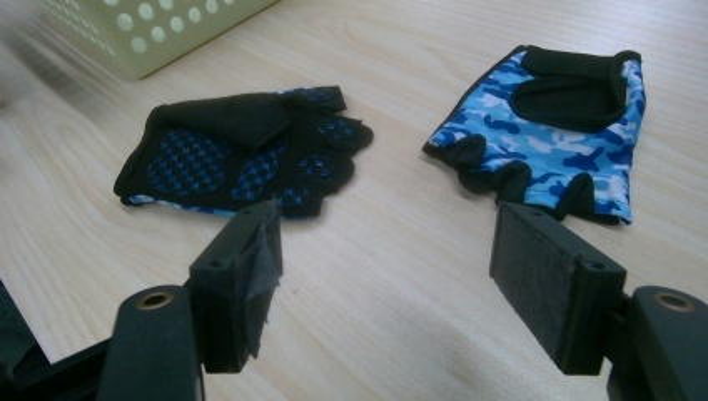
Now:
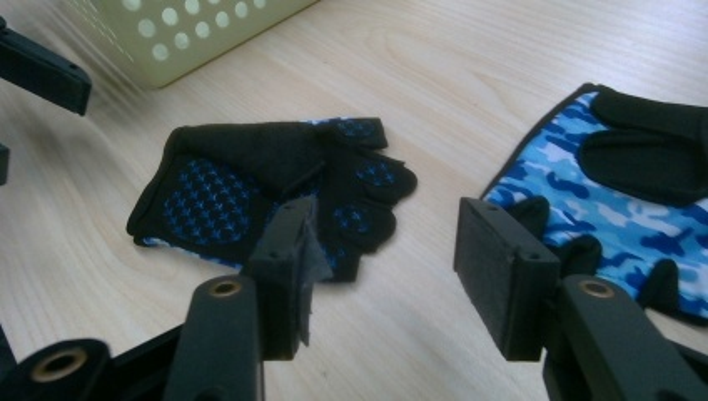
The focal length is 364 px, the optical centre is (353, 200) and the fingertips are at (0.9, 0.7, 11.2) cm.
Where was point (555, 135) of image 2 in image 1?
[491, 87]
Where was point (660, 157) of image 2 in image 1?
[579, 97]
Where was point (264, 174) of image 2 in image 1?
[235, 135]
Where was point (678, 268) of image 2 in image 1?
[593, 180]
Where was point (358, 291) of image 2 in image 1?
[322, 224]
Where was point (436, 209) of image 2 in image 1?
[391, 156]
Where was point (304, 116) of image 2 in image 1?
[272, 89]
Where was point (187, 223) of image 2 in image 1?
[169, 180]
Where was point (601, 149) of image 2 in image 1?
[531, 95]
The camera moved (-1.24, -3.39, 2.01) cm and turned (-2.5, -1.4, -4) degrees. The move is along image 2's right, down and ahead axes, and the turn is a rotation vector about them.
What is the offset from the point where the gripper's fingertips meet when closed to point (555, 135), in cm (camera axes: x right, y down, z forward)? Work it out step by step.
Match in image 1: (491, 87)
Lens distortion: small
Without the rotation = (491, 87) rotated by (2.5, 1.4, 4) degrees = (512, 79)
Disparity in y = 79 − 135 = -56 px
Pixels from centre = 79 − 200 = -121 px
Depth = (focal length × move down − pixels from centre × move ahead) ÷ disparity = (364 × (-3.39) − (-121) × 2.01) ÷ (-56) = (-1233.96 − (-243.21)) ÷ (-56) = -990.75 ÷ (-56) = 17.7 cm
Right of the camera = (x − centre x) × depth ÷ focal length = (555 − 353) × 17.7 ÷ 364 = 9.8 cm
Down from the camera = (y − centre y) × depth ÷ focal length = (135 − 200) × 17.7 ÷ 364 = -3.2 cm
From the fingertips = (right, down, depth) − fingertips = (9.8, -3.2, 17.7) − (0.9, 0.7, 11.2) = (8.9, -3.9, 6.5) cm
Would closing now pinch that exact spot? no
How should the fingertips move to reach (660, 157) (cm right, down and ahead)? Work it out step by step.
Match in image 1: (579, 97)
Lens distortion: small
Without the rotation = (579, 97) rotated by (2.5, 1.4, 4) degrees = (602, 95)
Disparity in y = 95 − 157 = -62 px
Pixels from centre = 95 − 200 = -105 px
Depth = (focal length × move down − pixels from centre × move ahead) ÷ disparity = (364 × (-3.39) − (-105) × 2.01) ÷ (-62) = (-1233.96 − (-211.05)) ÷ (-62) = -1022.91 ÷ (-62) = 16.5 cm
Right of the camera ≈ 14.1 cm
Down from the camera ≈ -1.9 cm
From the fingertips = (right, down, depth) − fingertips = (14.1, -1.9, 16.5) − (0.9, 0.7, 11.2) = (13.2, -2.6, 5.3) cm
Would closing now pinch that exact spot? no
